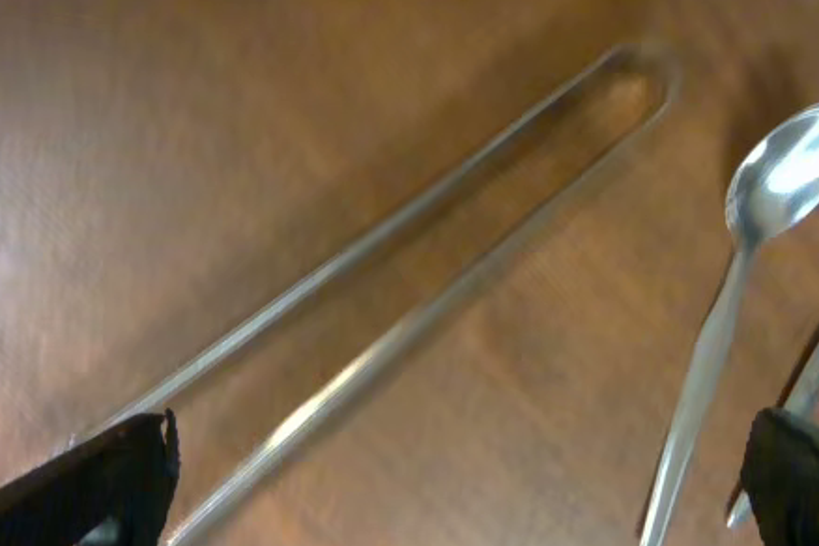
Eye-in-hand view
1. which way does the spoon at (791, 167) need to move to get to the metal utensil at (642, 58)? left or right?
left
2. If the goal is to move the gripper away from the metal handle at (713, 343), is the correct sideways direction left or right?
left
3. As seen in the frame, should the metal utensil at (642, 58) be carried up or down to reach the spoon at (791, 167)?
down
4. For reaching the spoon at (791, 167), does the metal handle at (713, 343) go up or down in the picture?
up
